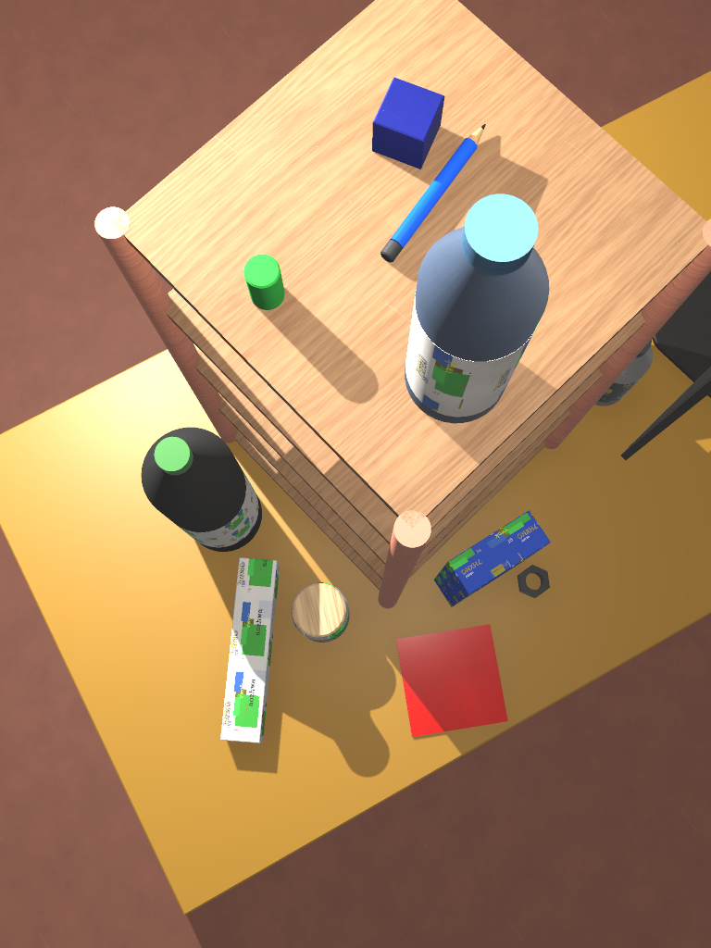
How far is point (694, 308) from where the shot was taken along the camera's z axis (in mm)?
1138

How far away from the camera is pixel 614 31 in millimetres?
1998

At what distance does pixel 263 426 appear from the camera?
839mm

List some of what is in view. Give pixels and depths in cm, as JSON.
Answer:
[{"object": "cylinder", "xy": [264, 281], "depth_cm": 54.7}, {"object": "bottle", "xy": [202, 489], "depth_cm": 83.9}]

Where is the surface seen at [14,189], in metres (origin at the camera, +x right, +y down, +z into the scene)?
(-0.698, -0.582, 1.931)

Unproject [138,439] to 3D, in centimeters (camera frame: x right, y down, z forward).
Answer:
(-25.8, -4.1, 112.0)

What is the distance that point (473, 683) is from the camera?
1.05m

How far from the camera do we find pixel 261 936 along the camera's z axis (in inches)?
64.43

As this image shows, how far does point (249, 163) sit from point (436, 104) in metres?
0.12

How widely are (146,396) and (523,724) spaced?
96.8 centimetres

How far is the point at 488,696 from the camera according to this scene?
105.2 centimetres

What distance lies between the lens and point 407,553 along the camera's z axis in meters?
0.58

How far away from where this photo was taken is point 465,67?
0.62 meters

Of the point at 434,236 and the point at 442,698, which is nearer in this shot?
the point at 434,236

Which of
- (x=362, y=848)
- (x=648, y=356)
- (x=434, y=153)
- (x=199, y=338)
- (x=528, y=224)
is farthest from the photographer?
(x=362, y=848)

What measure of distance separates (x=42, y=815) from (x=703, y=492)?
1267 millimetres

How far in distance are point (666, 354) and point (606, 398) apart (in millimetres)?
104

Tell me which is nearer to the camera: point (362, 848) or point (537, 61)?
point (362, 848)
